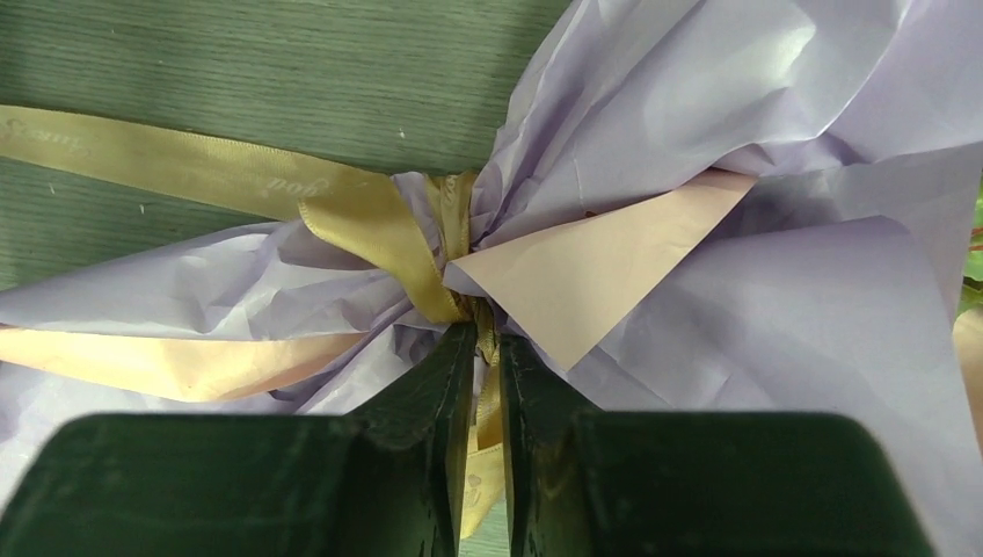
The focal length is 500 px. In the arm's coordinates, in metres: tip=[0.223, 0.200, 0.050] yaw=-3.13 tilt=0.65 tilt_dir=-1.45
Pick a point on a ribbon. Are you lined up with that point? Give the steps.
Ribbon: pixel (261, 180)
Going straight down, the gripper lands at: (484, 337)
Offset right in the image ≈ -0.086 m
Offset up in the image ≈ 0.043 m
Image right, in the arm's axes = (cos(yaw), sin(yaw)) = (cos(-3.13), sin(-3.13)) = (-1.000, -0.012)
Image up, in the arm's axes = (-sin(yaw), cos(yaw)) = (0.012, -1.000)
Move = offset right × image right + offset up × image up = -0.086 × (-1.000, -0.012) + 0.043 × (0.012, -1.000) = (0.087, -0.042) m
Goal = tip + move = (0.223, 0.200) + (0.087, -0.042) = (0.310, 0.158) m
Distance to move = √(0.087² + (-0.042)²) = 0.097 m
Lined up (within 0.02 m)? 0.097 ≥ 0.02, so no
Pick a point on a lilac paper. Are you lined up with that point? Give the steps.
Lilac paper: pixel (810, 93)
Going straight down, the gripper lands at: (484, 337)
Offset right in the image ≈ 0.077 m
Offset up in the image ≈ 0.066 m
Image right, in the arm's axes = (cos(yaw), sin(yaw)) = (cos(-3.13), sin(-3.13)) = (-1.000, -0.012)
Image up, in the arm's axes = (-sin(yaw), cos(yaw)) = (0.012, -1.000)
Move = offset right × image right + offset up × image up = 0.077 × (-1.000, -0.012) + 0.066 × (0.012, -1.000) = (-0.076, -0.067) m
Goal = tip + move = (0.223, 0.200) + (-0.076, -0.067) = (0.147, 0.133) m
Distance to move = √((-0.076)² + (-0.067)²) = 0.101 m
Lined up (within 0.02 m)? 0.101 ≥ 0.02, so no
